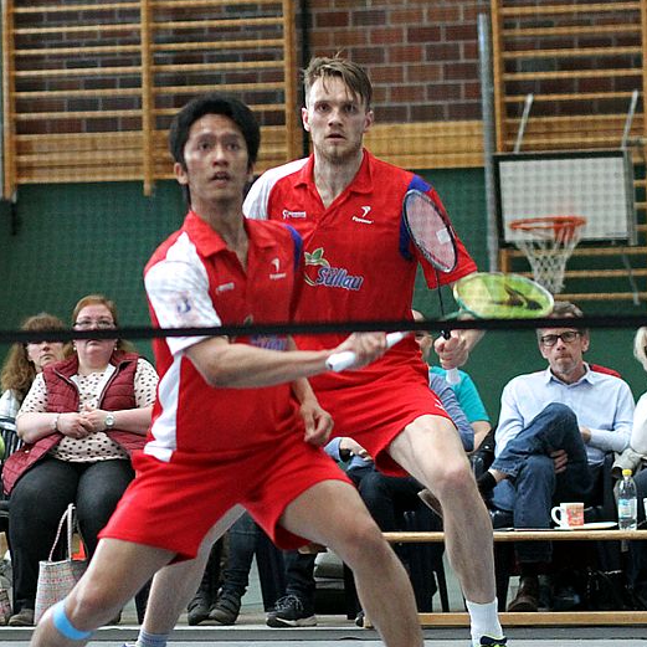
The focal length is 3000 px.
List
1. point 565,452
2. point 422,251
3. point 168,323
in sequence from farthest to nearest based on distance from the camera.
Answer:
point 565,452, point 422,251, point 168,323

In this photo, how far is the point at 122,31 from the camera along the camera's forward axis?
21.7 m

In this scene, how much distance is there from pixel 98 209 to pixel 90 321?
23.5 ft

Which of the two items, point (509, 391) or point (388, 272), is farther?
point (509, 391)

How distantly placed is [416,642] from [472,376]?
1304 centimetres

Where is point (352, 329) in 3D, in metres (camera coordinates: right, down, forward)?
(0.06, 0.01, 6.63)

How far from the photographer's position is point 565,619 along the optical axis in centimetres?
1216

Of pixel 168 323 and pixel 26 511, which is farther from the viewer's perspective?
pixel 26 511

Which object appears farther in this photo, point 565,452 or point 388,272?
point 565,452

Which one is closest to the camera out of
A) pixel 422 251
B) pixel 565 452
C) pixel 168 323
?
pixel 168 323

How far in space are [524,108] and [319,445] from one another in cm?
1416

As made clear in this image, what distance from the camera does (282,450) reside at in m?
7.21

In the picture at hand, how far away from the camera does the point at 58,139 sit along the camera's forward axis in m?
20.8

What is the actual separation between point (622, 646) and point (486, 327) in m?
4.63

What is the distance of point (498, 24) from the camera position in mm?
21040

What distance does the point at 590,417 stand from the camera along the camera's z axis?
44.4ft

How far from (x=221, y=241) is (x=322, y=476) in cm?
61

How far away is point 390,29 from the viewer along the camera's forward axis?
2075cm

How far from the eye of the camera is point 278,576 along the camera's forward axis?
13.3m

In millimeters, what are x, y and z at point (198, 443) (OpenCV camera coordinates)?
(-297, 285, 7095)

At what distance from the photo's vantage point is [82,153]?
68.8ft

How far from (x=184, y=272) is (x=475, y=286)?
3.10m

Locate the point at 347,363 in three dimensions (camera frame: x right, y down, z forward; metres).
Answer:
(0.05, 0.08, 6.34)
